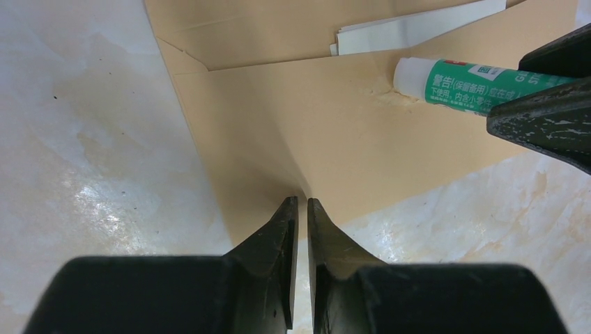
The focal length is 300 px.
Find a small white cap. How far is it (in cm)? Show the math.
Position in the image: (413, 67)
Opposite edges: (406, 94), (418, 59)
Span in the image = sqrt((418 - 406)^2 + (94 - 59)^2) = 37 px
Real span: about 1.6 cm
Distance from the camera = focal length * real span / span in the image = 300 * 1.6 / 37 = 13.0 cm
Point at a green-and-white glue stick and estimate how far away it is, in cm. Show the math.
Position in the image: (470, 87)
Opposite edges: (479, 114), (486, 66)
Span in the image = sqrt((486 - 479)^2 + (114 - 66)^2) = 49 px
Real span: about 1.9 cm
Distance from the camera = focal length * real span / span in the image = 300 * 1.9 / 49 = 11.6 cm
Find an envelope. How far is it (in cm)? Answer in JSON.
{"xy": [309, 131], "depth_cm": 14.4}
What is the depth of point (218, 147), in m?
0.133
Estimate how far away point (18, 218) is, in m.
0.117
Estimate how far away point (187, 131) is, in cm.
12.7
